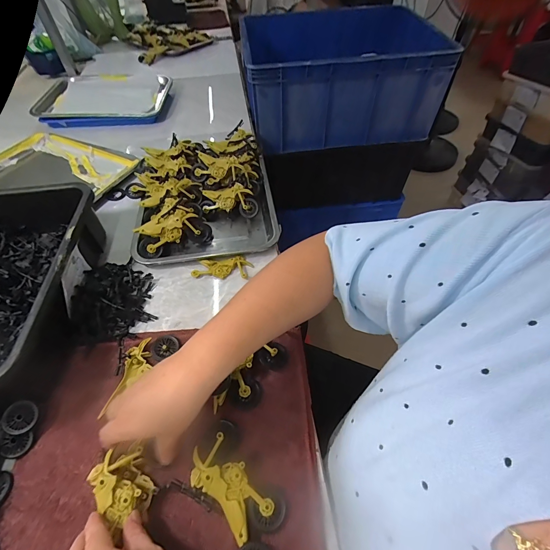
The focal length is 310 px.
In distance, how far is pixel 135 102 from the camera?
0.945m

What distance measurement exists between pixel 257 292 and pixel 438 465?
204 millimetres

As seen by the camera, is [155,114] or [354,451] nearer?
[354,451]

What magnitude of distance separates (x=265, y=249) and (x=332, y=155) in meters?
0.573

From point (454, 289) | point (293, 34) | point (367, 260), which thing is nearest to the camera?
point (454, 289)

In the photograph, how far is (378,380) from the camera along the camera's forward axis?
31.7cm

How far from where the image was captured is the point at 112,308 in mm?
457

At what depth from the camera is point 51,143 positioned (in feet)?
2.646

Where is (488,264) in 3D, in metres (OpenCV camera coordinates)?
(0.151, -0.007, 0.218)

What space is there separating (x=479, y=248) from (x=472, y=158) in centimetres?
171.5

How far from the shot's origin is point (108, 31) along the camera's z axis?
4.511 feet

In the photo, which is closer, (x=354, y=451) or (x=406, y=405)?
(x=406, y=405)

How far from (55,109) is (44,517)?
3.272 feet

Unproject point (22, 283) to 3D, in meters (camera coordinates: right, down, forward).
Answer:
(-0.409, 0.013, 0.499)

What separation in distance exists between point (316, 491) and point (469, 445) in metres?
0.198

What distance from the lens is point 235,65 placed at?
1.195 meters

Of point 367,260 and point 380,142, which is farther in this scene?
point 380,142

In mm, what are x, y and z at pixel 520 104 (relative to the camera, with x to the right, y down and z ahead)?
(977, -678, 1228)

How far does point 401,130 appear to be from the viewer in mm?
894

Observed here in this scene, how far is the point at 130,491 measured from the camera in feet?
1.013

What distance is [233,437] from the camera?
349 millimetres

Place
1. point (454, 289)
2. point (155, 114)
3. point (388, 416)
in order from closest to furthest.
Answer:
point (454, 289)
point (388, 416)
point (155, 114)

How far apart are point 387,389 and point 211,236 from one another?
0.414 metres
